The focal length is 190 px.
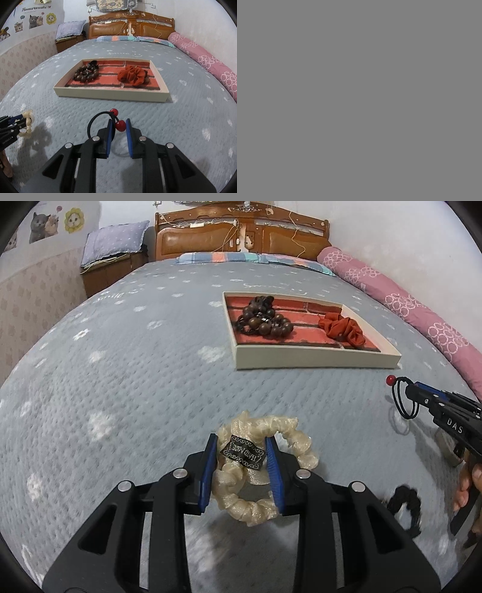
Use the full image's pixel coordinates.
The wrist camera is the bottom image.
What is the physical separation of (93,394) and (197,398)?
0.469 ft

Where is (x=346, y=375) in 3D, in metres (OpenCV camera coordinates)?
(0.158, -0.027, 0.247)

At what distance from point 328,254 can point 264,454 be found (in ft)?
6.18

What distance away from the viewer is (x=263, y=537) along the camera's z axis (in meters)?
0.11

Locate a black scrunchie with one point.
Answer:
(406, 499)

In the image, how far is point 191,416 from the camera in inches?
7.15

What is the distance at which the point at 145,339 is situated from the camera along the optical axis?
278mm

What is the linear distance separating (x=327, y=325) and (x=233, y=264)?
1.03m

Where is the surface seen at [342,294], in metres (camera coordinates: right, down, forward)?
(0.467, -0.454, 0.679)

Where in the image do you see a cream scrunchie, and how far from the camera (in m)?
(289, 439), 0.112 m

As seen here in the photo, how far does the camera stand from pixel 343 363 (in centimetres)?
25.1

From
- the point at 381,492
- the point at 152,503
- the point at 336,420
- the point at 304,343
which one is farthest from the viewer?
the point at 304,343

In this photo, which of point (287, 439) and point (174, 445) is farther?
point (174, 445)

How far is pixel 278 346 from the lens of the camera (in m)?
0.22

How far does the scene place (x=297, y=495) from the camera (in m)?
0.07

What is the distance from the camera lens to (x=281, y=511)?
0.202 ft

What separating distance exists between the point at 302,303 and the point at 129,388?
42.1 cm

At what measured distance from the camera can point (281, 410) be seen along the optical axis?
0.20 m
